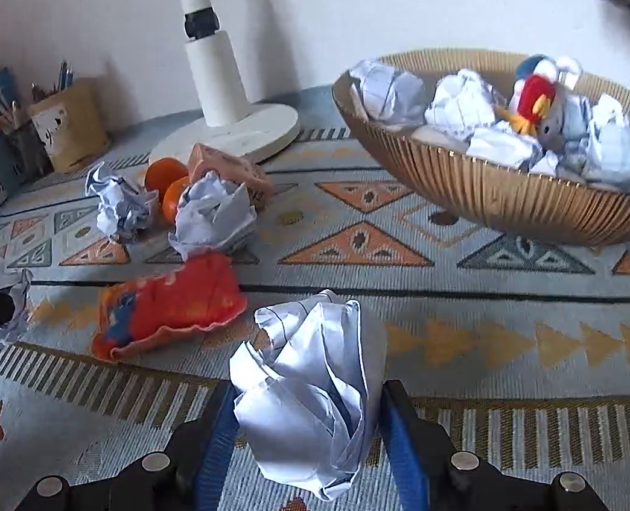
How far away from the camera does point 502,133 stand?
0.163 meters

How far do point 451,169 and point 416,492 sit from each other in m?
0.123

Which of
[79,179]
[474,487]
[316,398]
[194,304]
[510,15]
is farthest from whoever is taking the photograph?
[79,179]

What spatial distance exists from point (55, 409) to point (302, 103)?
0.383 meters

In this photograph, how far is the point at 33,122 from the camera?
1.259 ft

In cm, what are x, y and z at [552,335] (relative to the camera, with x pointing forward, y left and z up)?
(14.7, -11.3, -3.5)

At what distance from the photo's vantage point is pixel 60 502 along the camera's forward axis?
0.050 metres

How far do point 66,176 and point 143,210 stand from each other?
0.305 meters

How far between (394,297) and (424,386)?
0.052m

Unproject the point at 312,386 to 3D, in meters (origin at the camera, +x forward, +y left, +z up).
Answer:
(0.095, 0.001, -0.035)

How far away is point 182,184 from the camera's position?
0.245 m

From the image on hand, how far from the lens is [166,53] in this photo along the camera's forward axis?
0.400 m

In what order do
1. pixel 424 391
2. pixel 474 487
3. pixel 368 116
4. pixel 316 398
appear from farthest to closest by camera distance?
pixel 368 116 → pixel 424 391 → pixel 316 398 → pixel 474 487

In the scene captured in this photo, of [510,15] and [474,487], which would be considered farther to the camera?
[510,15]

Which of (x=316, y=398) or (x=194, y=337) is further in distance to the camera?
(x=194, y=337)

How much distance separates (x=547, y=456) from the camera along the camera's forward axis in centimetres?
10.7

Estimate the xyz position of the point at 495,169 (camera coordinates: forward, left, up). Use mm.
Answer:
(128, -68, 34)

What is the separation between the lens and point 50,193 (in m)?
0.403

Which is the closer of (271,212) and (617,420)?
(617,420)

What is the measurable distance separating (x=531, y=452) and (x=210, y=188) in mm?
214

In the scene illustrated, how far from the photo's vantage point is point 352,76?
248 millimetres

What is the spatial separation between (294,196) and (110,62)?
0.383m

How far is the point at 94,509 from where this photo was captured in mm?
55
